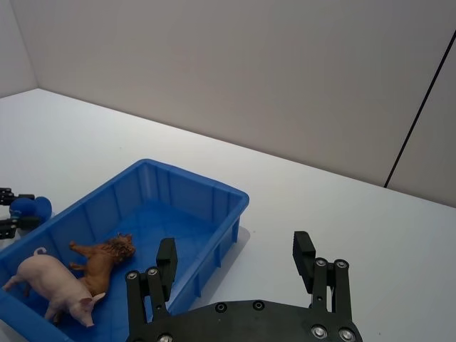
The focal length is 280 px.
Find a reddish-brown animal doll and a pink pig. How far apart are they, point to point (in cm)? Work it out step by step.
Reddish-brown animal doll: at (103, 256), depth ≈ 31.7 cm
Pink pig: at (46, 274), depth ≈ 26.6 cm
Difference in the image plane ≈ 3.3 cm
Depth difference = 31.7 − 26.6 = 5.1 cm
Straight-line distance = √(difference in the image plane² + depth difference²) = √(3.3² + 5.1²) = 6.1 cm
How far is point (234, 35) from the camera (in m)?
0.499
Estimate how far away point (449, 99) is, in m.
0.397
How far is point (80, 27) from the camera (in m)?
0.646
